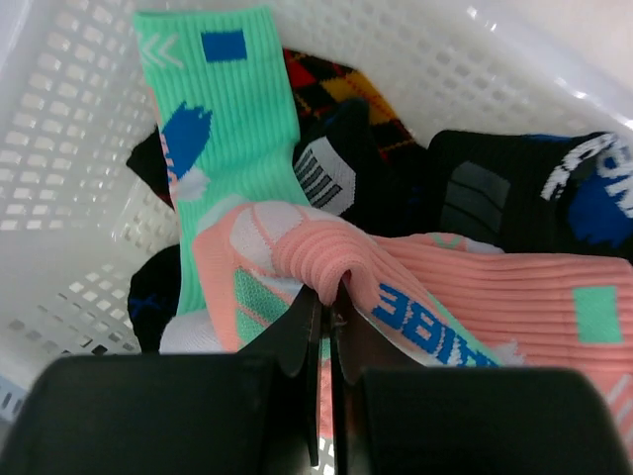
From where the picture was taken, pixel (556, 145) is about 15.0 centimetres away.
Looking through the camera, the pink sock @ (475, 287) is about 16.0 centimetres away.
The estimated depth of the green sock @ (227, 129) from the camera is 23.1 centimetres.
From the viewpoint of this photo, the basket wall @ (59, 198) is 22.8 centimetres away.
The z-distance from the camera to pixel (59, 423) is 3.1 centimetres.
The distance of the green sock @ (227, 129) from the basket wall @ (59, 198) is about 10.8 centimetres.
